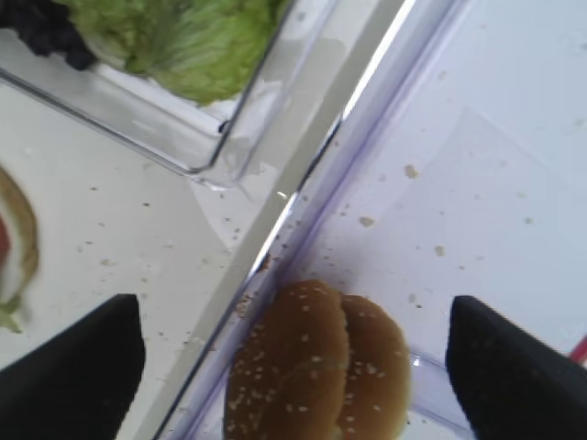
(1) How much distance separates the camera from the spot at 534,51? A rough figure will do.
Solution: Close to 20 centimeters.
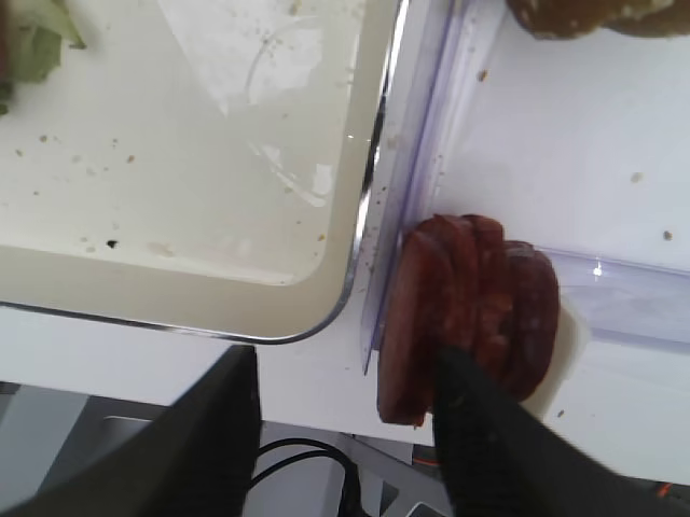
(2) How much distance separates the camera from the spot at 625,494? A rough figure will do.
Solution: Close to 7 centimeters.
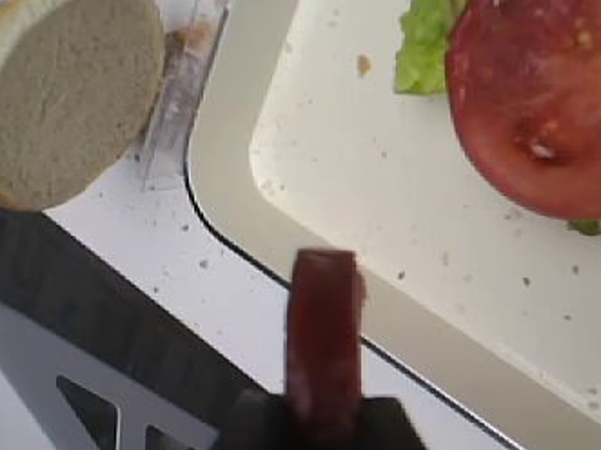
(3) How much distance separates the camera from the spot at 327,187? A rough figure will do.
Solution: Close to 30 centimeters.
